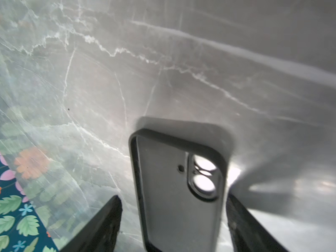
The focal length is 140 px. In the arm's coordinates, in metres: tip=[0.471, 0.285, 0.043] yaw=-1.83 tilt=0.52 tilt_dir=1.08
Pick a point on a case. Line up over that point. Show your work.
Case: at (179, 185)
Going straight down, the gripper lands at: (182, 182)
Error right in the image ≈ -0.002 m
Error up in the image ≈ -0.004 m
Image right, in the arm's axes = (cos(yaw), sin(yaw)) = (cos(-1.83), sin(-1.83)) = (-0.256, -0.967)
Image up, in the arm's axes = (-sin(yaw), cos(yaw)) = (0.967, -0.256)
Move = error right · image right + error up · image up = -0.002 · (-0.256, -0.967) + (-0.004) · (0.967, -0.256) = (-0.003, 0.003) m
Target = tip + move = (0.471, 0.285) + (-0.003, 0.003) = (0.468, 0.288) m
Length of the move = √((-0.003)² + 0.003²) = 0.004 m
Lined up to begin with (within 0.02 m)? 0.004 < 0.02, so yes
